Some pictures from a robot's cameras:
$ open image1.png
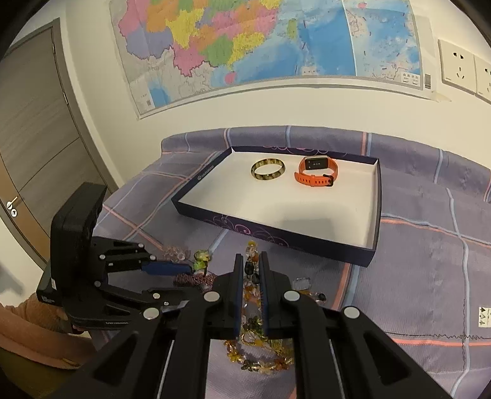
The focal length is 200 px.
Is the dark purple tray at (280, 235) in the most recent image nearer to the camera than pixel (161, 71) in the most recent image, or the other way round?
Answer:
The dark purple tray at (280, 235) in the most recent image, it seems.
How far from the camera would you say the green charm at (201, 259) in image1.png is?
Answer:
Depth: 0.224 m.
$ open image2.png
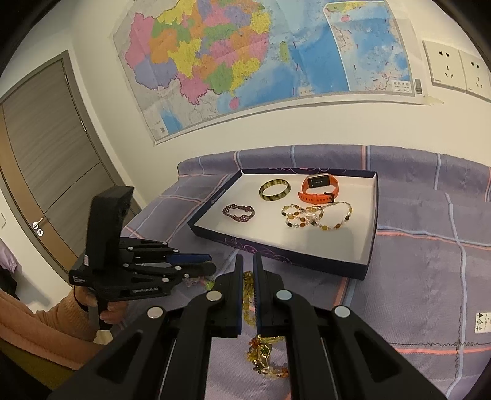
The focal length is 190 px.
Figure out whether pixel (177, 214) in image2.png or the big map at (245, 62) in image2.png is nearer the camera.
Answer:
The big map at (245, 62) in image2.png is the nearer one.
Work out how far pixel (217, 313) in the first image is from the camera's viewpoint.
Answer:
The camera is 0.067 m from pixel (217, 313) in the first image.
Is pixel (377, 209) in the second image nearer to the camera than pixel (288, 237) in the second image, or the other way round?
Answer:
Pixel (377, 209) in the second image is nearer.
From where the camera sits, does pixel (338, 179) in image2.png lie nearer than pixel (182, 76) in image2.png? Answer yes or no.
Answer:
Yes.
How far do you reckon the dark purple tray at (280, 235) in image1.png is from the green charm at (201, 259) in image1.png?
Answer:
approx 0.098 m
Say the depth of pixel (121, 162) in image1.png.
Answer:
It's roughly 1.110 m from the lens.
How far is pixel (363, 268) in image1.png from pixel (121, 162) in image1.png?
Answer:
They're about 1.387 m apart.
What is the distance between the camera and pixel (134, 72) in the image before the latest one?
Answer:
I'd say 0.526 m.
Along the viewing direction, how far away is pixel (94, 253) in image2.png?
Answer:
The camera is 0.136 m from pixel (94, 253) in image2.png.
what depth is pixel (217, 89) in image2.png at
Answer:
0.408 m.
